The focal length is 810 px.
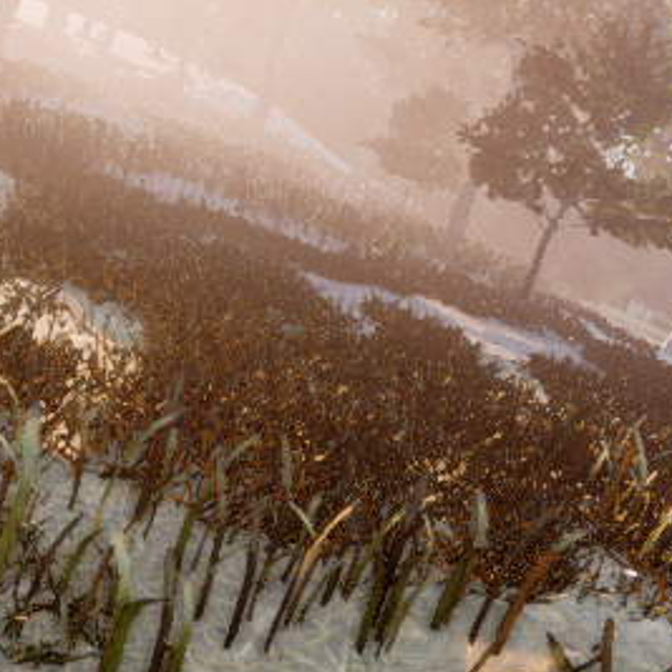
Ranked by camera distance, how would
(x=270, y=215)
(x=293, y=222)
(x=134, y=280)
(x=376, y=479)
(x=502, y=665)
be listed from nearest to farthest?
(x=502, y=665)
(x=376, y=479)
(x=134, y=280)
(x=270, y=215)
(x=293, y=222)

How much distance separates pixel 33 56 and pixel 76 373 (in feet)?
182

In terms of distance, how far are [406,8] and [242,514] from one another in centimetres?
5731

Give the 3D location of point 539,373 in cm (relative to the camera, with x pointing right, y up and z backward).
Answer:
(435, -81, -1639)

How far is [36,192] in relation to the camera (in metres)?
15.1

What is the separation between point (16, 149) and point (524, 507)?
666 inches

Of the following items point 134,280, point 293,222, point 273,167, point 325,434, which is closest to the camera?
point 325,434

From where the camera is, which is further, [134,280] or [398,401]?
[134,280]

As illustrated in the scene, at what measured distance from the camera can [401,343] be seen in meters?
13.9

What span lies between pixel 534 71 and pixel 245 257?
443 inches

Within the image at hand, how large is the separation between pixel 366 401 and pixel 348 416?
0.87 m

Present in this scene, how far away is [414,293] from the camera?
2213 centimetres

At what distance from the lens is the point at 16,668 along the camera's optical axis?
4233mm

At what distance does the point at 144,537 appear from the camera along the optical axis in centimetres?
573

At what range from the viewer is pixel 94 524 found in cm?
577

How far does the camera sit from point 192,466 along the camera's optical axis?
7128 millimetres

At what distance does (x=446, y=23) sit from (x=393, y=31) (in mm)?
27232

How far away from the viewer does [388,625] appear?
510 centimetres

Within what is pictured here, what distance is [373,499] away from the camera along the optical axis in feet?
25.2

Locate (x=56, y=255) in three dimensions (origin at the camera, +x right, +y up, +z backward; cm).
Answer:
(-353, 103, -1134)

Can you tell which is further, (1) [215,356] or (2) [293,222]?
(2) [293,222]

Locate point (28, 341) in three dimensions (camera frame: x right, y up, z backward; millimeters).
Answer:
(-2678, -64, -7830)

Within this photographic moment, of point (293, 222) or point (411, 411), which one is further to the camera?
point (293, 222)
